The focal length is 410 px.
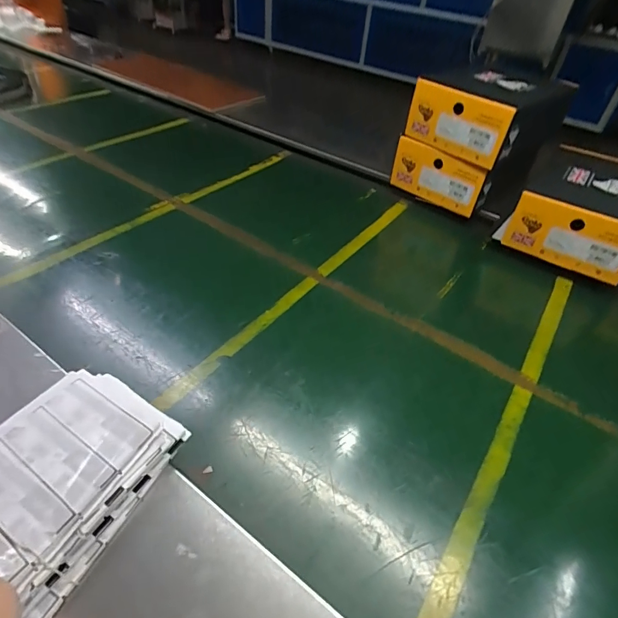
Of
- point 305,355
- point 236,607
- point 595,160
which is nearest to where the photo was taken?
point 236,607

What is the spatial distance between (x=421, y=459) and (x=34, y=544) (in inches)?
14.73

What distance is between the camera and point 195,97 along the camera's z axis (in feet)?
4.20

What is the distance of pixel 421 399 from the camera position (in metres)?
0.52

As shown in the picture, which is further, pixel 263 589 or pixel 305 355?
pixel 305 355

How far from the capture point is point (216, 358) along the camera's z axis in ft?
1.80

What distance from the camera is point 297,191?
1077 mm

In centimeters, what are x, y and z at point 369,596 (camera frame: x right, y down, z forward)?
(5.4, 25.7, 36.8)

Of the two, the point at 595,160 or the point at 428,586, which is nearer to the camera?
the point at 428,586

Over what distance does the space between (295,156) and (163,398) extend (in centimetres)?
75.2

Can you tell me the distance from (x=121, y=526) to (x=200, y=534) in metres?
0.07

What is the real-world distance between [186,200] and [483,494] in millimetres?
753

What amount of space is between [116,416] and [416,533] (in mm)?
321

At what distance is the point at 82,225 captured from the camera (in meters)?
1.04

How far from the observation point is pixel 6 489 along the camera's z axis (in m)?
0.37

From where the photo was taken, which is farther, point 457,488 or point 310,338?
point 310,338

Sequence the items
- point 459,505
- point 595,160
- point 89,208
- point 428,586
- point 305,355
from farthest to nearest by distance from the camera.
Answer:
point 89,208 → point 595,160 → point 305,355 → point 459,505 → point 428,586

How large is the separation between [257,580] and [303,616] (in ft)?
0.15

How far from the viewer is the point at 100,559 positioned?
34.2cm

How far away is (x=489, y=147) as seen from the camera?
29.12 inches

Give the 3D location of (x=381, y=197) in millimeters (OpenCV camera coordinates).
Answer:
(166, -256, 942)

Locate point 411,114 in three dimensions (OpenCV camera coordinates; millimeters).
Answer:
(202, -381, 807)

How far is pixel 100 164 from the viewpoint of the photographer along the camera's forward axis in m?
0.93
